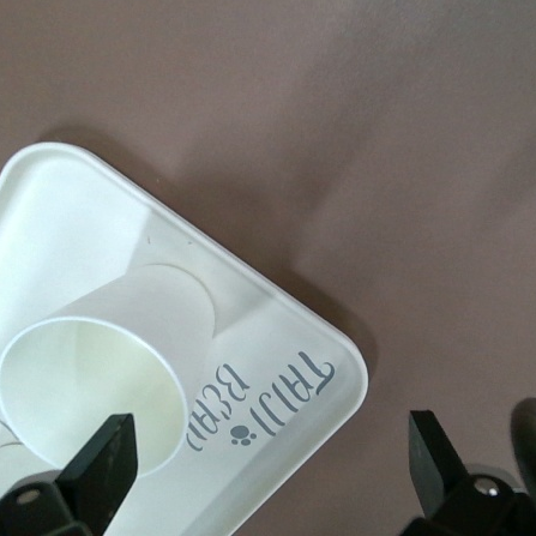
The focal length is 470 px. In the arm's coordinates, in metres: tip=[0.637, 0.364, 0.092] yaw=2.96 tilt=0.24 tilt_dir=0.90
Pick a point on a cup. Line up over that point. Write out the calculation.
Cup: at (50, 391)
Spot straight below the gripper: (298, 313)
Error right in the picture ≈ -0.101 m
Error up in the picture ≈ -0.013 m
Picture right, in the arm's axes = (cos(yaw), sin(yaw)) = (cos(2.96), sin(2.96)) = (-0.984, 0.181)
Picture up, in the arm's axes = (-sin(yaw), cos(yaw)) = (-0.181, -0.984)
Move = error right × picture right + error up × picture up = -0.101 × (-0.984, 0.181) + (-0.013) × (-0.181, -0.984) = (0.102, -0.005) m
New position = tip + move = (0.637, 0.364) + (0.102, -0.005) = (0.739, 0.359) m
Distance to move = √(0.102² + (-0.005)²) = 0.102 m
Lined up before moving (within 0.02 m)? 0.102 ≥ 0.02, so no
